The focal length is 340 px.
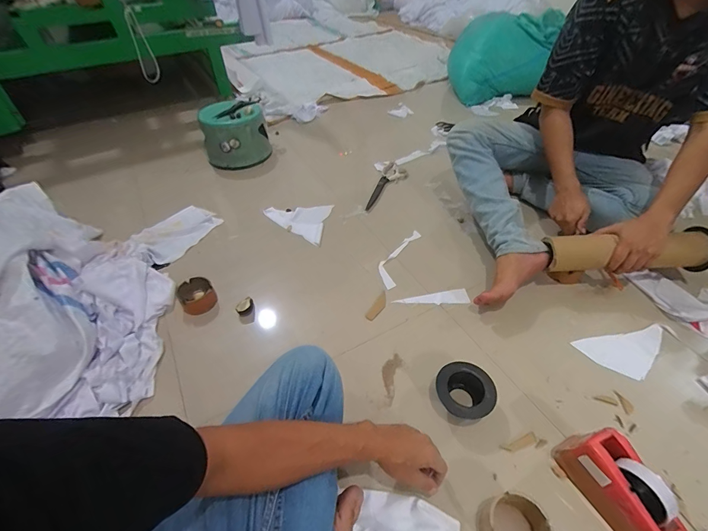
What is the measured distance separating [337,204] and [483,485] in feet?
4.819

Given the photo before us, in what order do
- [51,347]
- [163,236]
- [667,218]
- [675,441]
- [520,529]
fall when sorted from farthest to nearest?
[163,236]
[667,218]
[51,347]
[675,441]
[520,529]

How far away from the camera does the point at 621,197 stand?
92.9 centimetres

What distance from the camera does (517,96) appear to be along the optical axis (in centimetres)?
182.8

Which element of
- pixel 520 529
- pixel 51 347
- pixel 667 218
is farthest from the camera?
pixel 667 218

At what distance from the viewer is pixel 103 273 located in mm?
840

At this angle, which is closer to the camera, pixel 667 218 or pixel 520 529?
pixel 520 529

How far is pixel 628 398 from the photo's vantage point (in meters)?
0.672

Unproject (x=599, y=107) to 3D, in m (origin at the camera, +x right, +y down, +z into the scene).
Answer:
(0.685, -0.440, 0.959)

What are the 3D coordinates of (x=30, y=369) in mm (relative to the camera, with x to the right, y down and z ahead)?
(-610, 196, 649)

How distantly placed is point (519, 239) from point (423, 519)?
2.064 feet

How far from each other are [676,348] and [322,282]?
825 mm

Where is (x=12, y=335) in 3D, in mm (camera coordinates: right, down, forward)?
(-645, 133, 649)

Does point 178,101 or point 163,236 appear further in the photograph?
point 178,101

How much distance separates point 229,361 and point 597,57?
119.1 centimetres

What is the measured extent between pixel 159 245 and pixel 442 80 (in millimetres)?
1826

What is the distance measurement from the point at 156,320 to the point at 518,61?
6.578ft

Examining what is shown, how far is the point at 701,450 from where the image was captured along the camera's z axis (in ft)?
1.968

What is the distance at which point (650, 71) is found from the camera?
2.828ft

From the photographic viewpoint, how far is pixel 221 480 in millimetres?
396

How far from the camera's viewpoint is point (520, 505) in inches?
20.57

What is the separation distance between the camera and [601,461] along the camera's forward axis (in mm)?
527

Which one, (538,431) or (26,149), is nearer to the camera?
(538,431)
